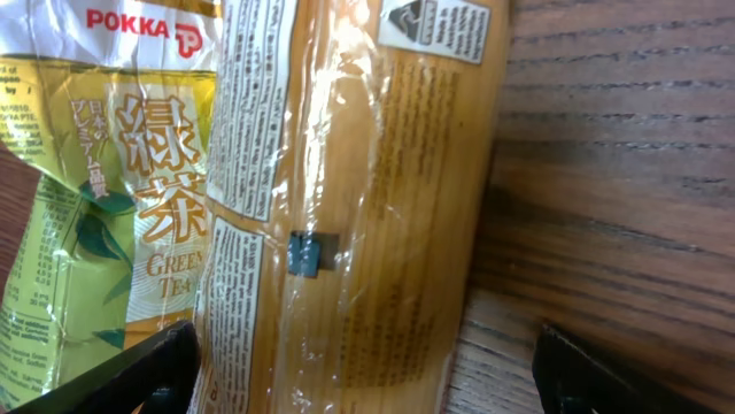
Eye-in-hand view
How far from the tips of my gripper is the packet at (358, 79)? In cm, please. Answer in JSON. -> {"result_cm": 6.3}
